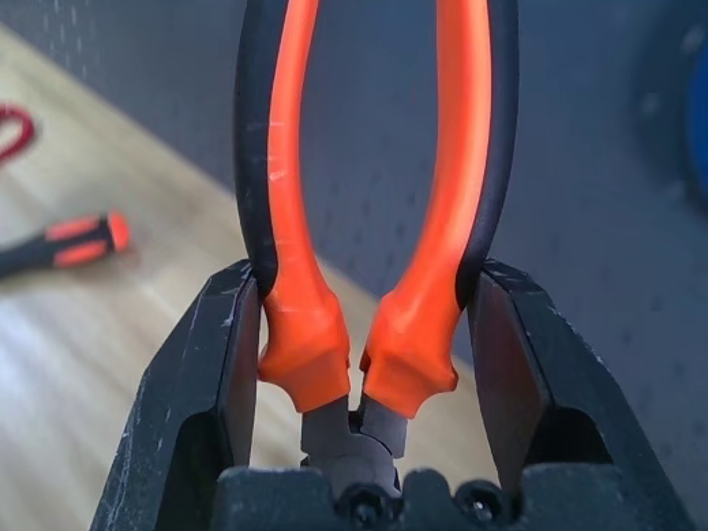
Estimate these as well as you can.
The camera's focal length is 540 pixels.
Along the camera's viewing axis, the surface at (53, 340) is 29 cm out.
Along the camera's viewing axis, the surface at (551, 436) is 8 cm out.
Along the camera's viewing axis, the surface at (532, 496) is 6 cm out.
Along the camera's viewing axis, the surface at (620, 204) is 22 cm out.
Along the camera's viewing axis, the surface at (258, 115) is 10 cm out.
